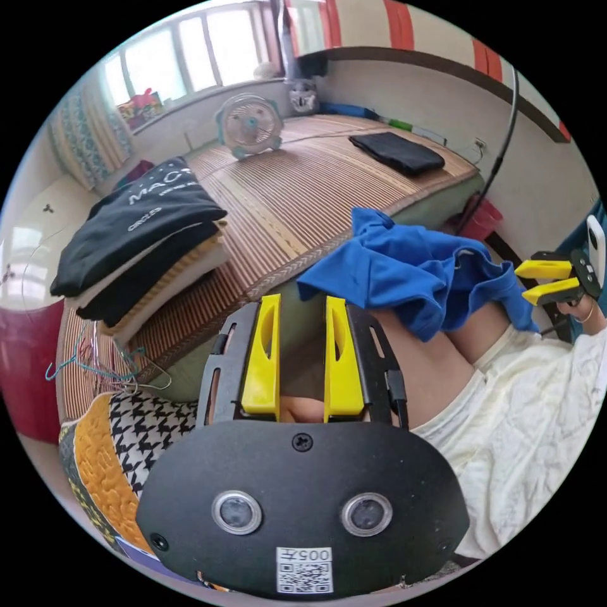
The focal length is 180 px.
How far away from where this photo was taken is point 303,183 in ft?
1.951

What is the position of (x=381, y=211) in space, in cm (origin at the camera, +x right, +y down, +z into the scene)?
(24.9, -31.4, 50.8)

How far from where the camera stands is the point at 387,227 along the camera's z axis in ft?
1.486

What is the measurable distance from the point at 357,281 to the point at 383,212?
1.114 ft

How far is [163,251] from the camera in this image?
249 millimetres

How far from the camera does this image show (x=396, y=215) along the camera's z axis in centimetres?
50.8

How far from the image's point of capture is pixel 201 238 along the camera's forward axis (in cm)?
28.8

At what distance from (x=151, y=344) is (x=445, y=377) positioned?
2.282 feet

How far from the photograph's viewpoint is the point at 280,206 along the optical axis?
0.538m

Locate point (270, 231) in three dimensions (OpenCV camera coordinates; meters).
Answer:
(-0.103, -0.220, 0.488)

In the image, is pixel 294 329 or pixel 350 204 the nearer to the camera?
pixel 294 329

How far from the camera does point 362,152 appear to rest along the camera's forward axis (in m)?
0.696

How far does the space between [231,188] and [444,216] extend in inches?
37.55

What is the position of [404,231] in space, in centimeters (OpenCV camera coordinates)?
(22.7, -17.3, 35.4)

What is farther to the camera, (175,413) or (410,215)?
(410,215)

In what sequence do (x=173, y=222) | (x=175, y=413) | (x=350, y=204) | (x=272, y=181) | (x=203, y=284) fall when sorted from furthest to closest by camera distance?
(x=272, y=181) → (x=350, y=204) → (x=203, y=284) → (x=175, y=413) → (x=173, y=222)

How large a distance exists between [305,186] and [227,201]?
302 millimetres

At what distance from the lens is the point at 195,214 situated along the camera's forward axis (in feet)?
0.810

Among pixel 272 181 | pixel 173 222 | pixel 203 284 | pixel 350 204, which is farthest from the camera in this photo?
pixel 272 181

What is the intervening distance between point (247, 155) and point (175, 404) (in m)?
1.225

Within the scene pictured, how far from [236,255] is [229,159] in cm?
88.6

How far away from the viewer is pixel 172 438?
228 millimetres

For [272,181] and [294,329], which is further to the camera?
[272,181]
